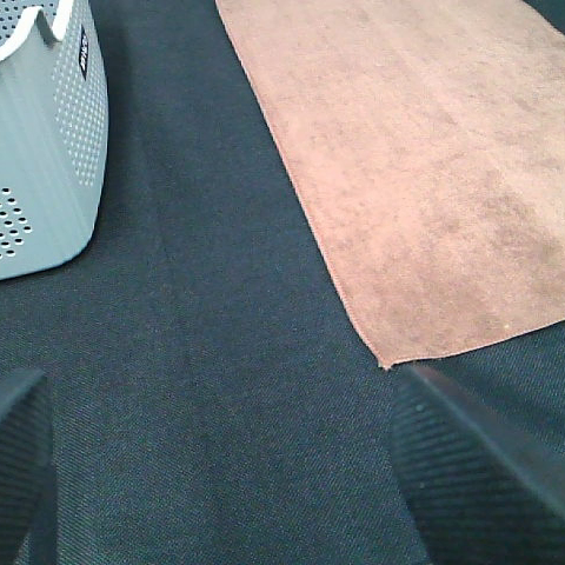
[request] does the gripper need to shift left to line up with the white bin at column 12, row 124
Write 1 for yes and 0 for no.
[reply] 1
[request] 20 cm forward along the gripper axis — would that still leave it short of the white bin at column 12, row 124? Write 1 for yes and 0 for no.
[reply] 1
